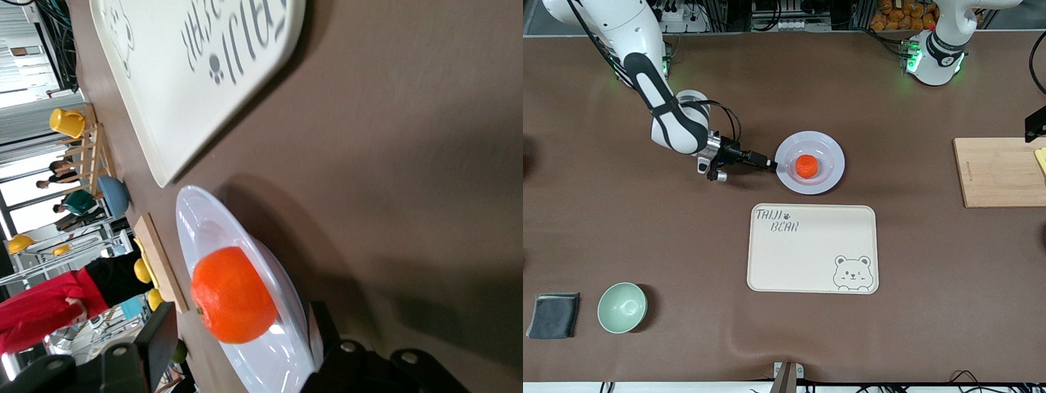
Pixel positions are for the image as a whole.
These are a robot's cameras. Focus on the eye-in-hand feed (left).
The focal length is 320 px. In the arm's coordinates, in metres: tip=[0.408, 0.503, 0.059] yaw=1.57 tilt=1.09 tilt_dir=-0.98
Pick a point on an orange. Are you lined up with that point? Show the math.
Orange: at (233, 295)
Where the gripper would land if lowered vertically: (276, 294)
Offset right in the image ≈ -0.042 m
Offset up in the image ≈ -0.042 m
Image right, in the arm's axes = (cos(yaw), sin(yaw)) = (cos(1.57), sin(1.57)) = (0.001, 1.000)
Image up, in the arm's axes = (-sin(yaw), cos(yaw)) = (-1.000, 0.001)
Move = offset right · image right + offset up · image up = -0.042 · (0.001, 1.000) + (-0.042) · (-1.000, 0.001) = (0.042, -0.042) m
New position = tip + move = (0.408, 0.503) + (0.042, -0.042) = (0.450, 0.461) m
Length of the move = √(0.042² + (-0.042)²) = 0.059 m
Lined up (within 0.02 m)? 0.059 ≥ 0.02, so no
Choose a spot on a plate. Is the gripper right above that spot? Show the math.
Plate: at (204, 226)
Where the gripper would land if lowered vertically: (276, 294)
Offset right in the image ≈ -0.121 m
Offset up in the image ≈ -0.042 m, after correcting for the viewing angle (in raw pixels, the point is above the landing spot)
Image right, in the arm's axes = (cos(yaw), sin(yaw)) = (cos(1.57), sin(1.57)) = (0.001, 1.000)
Image up, in the arm's axes = (-sin(yaw), cos(yaw)) = (-1.000, 0.001)
Move = offset right · image right + offset up · image up = -0.121 · (0.001, 1.000) + (-0.042) · (-1.000, 0.001) = (0.042, -0.121) m
New position = tip + move = (0.408, 0.503) + (0.042, -0.121) = (0.450, 0.382) m
Length of the move = √(0.042² + (-0.121)²) = 0.128 m
Lined up (within 0.02 m)? 0.128 ≥ 0.02, so no
